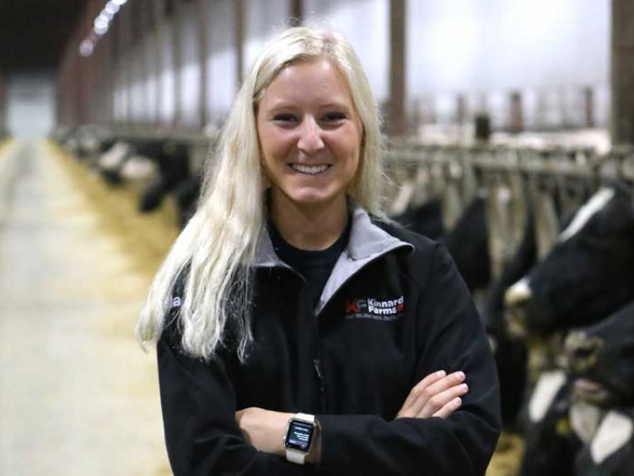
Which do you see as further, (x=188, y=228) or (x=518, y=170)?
(x=518, y=170)

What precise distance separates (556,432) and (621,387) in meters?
0.89

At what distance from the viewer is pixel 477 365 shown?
6.60 feet

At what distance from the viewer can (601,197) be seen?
4381 mm

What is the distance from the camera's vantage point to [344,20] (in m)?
15.0

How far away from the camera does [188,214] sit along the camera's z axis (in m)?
2.56

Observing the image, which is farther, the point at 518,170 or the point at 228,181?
the point at 518,170

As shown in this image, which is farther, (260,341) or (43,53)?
(43,53)

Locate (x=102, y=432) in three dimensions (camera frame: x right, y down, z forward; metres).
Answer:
(-1.01, 0.92, 5.57)

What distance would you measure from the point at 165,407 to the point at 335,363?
29 cm

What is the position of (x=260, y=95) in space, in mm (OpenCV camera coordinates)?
(-97, -241, 2008)

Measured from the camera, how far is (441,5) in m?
13.1

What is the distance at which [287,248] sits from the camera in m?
2.02

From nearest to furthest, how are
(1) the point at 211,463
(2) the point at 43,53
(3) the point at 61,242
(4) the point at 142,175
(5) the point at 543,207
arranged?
(1) the point at 211,463, (5) the point at 543,207, (3) the point at 61,242, (4) the point at 142,175, (2) the point at 43,53

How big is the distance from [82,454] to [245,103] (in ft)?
11.5

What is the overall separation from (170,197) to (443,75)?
4859 mm

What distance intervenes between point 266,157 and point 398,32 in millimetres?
6412

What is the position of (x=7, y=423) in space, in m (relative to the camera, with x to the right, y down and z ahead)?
(-1.49, 0.89, 5.69)

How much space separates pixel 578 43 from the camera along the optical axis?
946cm

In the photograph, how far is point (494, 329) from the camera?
535 centimetres

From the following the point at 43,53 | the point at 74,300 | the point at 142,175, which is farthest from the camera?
the point at 43,53

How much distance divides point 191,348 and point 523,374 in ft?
13.6

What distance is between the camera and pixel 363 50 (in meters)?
14.4
